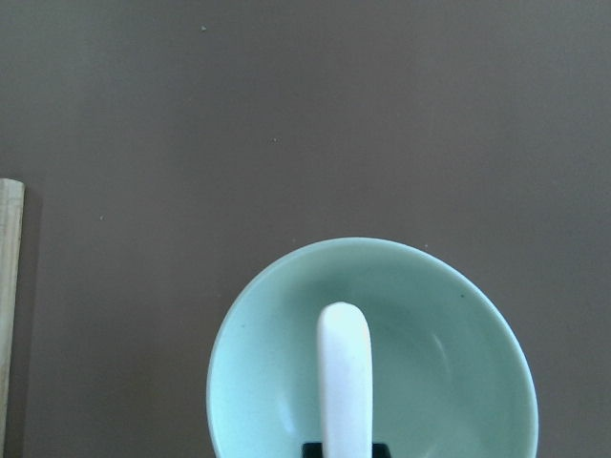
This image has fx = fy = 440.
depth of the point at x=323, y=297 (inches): 8.7
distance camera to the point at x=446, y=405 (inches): 8.3
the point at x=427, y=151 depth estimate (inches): 9.4
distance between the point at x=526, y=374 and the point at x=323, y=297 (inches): 3.7
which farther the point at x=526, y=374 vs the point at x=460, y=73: point at x=460, y=73
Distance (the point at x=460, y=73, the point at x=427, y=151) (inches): 1.8
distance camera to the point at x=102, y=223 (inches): 11.5
